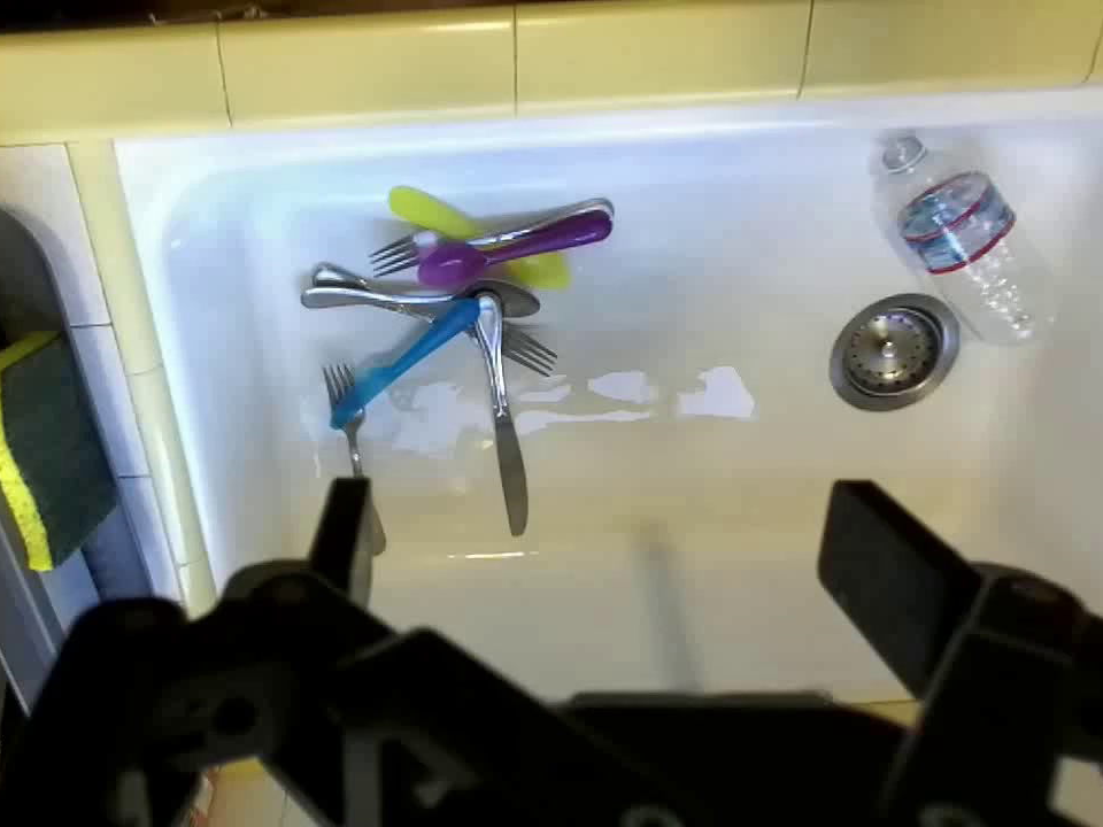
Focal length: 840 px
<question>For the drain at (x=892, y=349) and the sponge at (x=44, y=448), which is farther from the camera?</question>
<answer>The drain.</answer>
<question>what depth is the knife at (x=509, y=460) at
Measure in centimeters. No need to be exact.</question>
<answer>77 centimeters.</answer>
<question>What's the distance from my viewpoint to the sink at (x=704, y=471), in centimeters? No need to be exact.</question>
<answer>78 centimeters.</answer>
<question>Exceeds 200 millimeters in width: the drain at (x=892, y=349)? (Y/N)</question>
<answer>N.</answer>
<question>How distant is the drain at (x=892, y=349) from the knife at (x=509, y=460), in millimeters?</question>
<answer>339 millimeters.</answer>
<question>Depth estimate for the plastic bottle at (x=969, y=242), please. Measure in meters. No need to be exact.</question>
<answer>0.64 meters.</answer>
